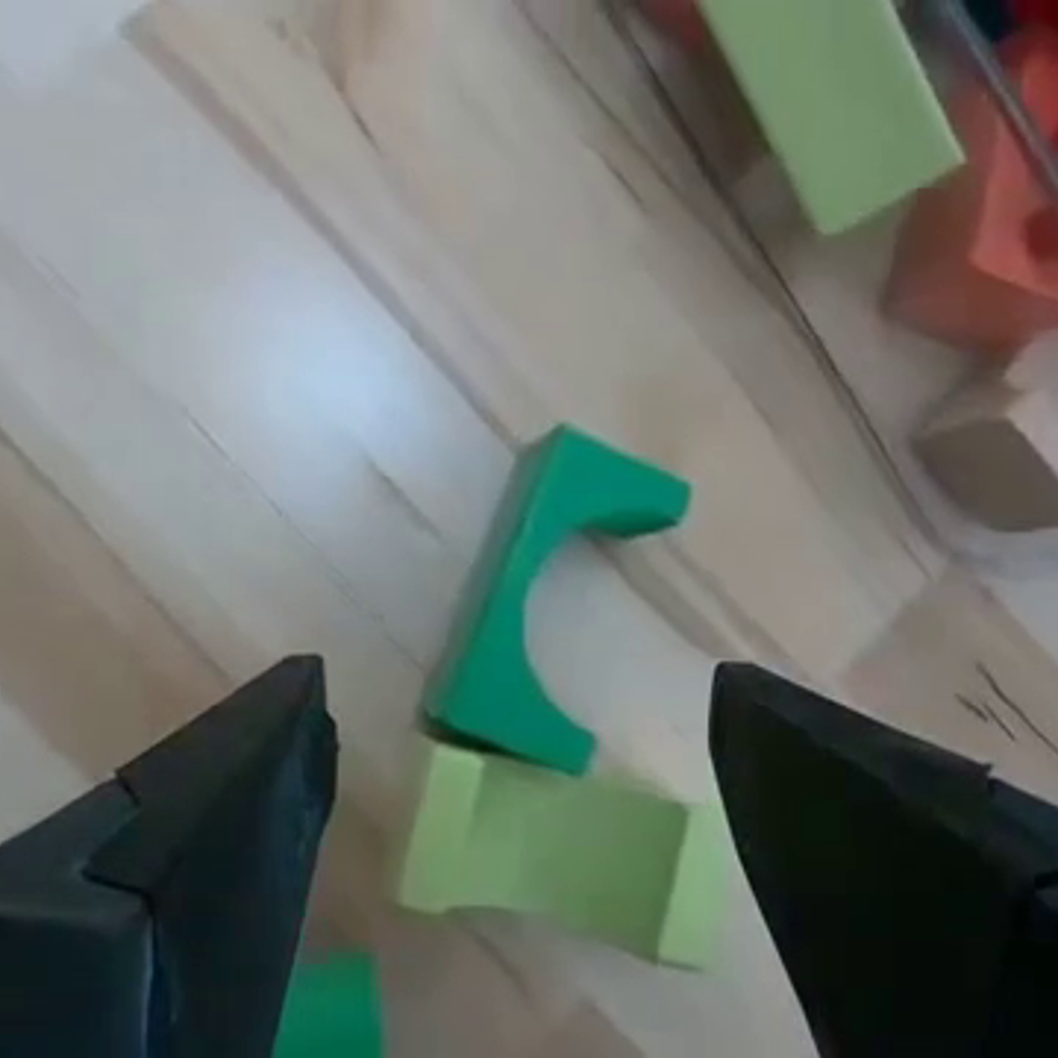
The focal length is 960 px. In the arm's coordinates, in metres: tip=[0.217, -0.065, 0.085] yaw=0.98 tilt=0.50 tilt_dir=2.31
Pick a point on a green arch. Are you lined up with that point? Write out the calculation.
Green arch: pixel (501, 624)
Spot straight below the gripper: (457, 685)
Offset right in the picture: about 0.009 m
Offset up in the picture: about 0.011 m
Picture right, in the arm's axes = (cos(yaw), sin(yaw)) = (cos(0.98), sin(0.98)) = (0.557, 0.830)
Picture up, in the arm's axes = (-sin(yaw), cos(yaw)) = (-0.830, 0.557)
Move = offset right * picture right + offset up * picture up = 0.009 * (0.557, 0.830) + 0.011 * (-0.830, 0.557) = (-0.004, 0.014) m
Goal = tip + move = (0.217, -0.065) + (-0.004, 0.014) = (0.213, -0.051) m
Distance to move = sqrt((-0.004)^2 + 0.014^2) = 0.015 m
Lined up (within 0.02 m)? 0.015 < 0.02, so yes
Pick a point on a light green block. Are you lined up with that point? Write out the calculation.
Light green block: pixel (556, 853)
Spot straight below the gripper: (457, 685)
Offset right in the picture: about 0.019 m
Offset up in the picture: about -0.030 m
Picture right, in the arm's axes = (cos(yaw), sin(yaw)) = (cos(0.98), sin(0.98)) = (0.557, 0.830)
Picture up, in the arm's axes = (-sin(yaw), cos(yaw)) = (-0.830, 0.557)
Move = offset right * picture right + offset up * picture up = 0.019 * (0.557, 0.830) + (-0.030) * (-0.830, 0.557) = (0.035, -0.001) m
Goal = tip + move = (0.217, -0.065) + (0.035, -0.001) = (0.252, -0.066) m
Distance to move = sqrt(0.035^2 + (-0.001)^2) = 0.035 m
Lined up (within 0.02 m)? 0.035 >= 0.02, so no
